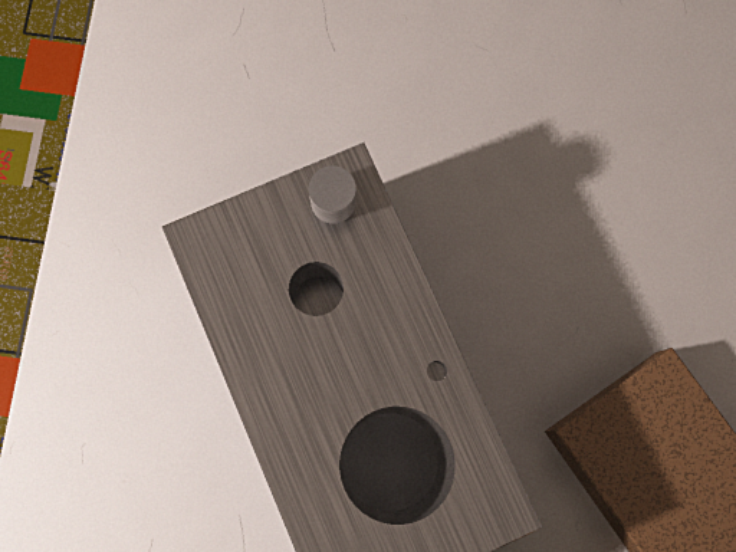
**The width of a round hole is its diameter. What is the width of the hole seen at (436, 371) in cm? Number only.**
0.8

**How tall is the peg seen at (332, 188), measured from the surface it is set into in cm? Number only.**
1.9

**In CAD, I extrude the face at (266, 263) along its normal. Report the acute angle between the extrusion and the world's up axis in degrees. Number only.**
0

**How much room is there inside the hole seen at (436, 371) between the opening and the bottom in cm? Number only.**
0.7

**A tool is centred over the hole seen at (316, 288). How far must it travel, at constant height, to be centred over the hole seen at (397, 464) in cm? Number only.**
7.6

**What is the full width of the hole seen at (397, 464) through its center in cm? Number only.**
4.5

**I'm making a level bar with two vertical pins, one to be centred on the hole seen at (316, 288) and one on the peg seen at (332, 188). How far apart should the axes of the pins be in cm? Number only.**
3.7

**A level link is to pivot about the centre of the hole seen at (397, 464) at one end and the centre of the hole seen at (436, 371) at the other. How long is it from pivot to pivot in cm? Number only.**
3.9

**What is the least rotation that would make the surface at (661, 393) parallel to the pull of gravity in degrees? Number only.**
90

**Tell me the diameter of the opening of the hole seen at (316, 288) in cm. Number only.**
2.2

